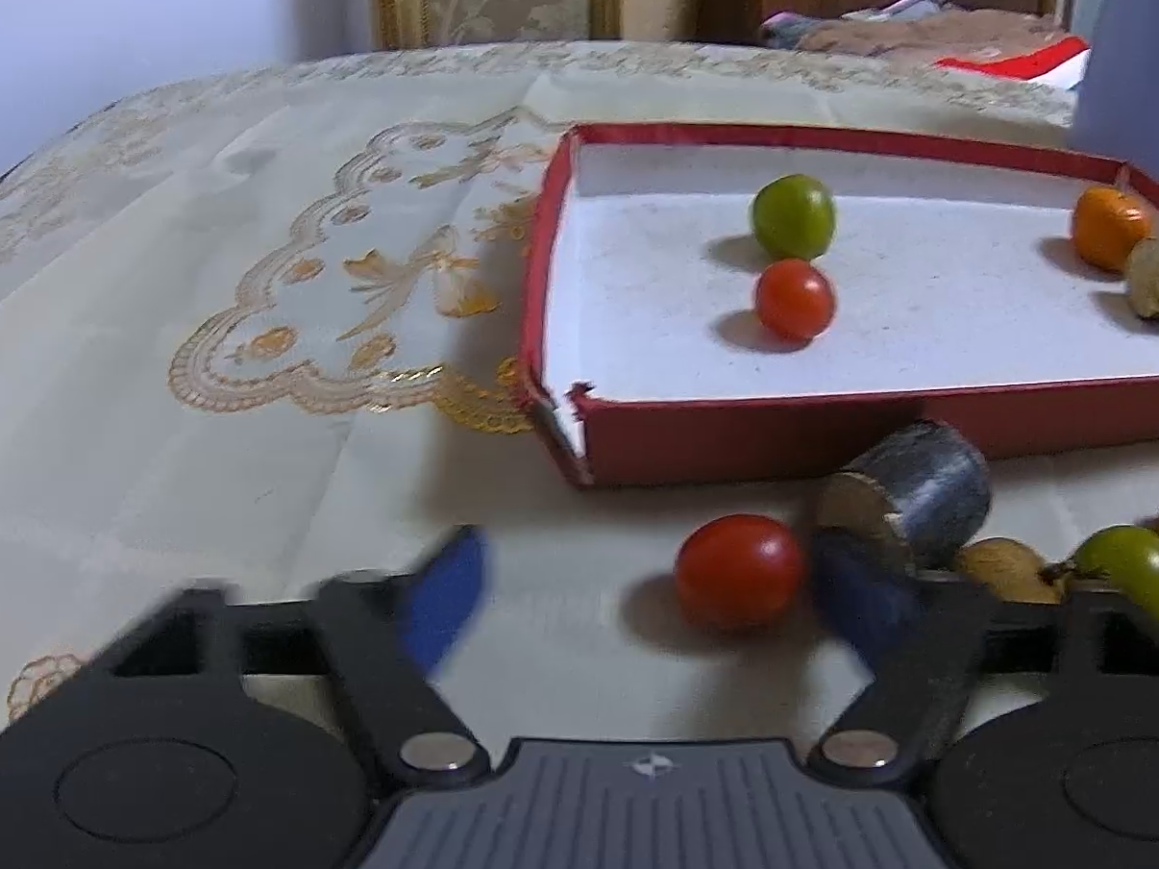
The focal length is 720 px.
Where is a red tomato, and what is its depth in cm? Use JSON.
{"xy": [740, 570], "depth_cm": 13.8}
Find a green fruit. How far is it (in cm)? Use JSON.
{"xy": [793, 211], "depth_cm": 26.6}
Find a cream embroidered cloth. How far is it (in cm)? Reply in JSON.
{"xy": [222, 336], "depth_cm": 23.3}
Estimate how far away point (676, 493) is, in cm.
18.2
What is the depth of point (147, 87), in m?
0.674
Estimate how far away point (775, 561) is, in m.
0.139
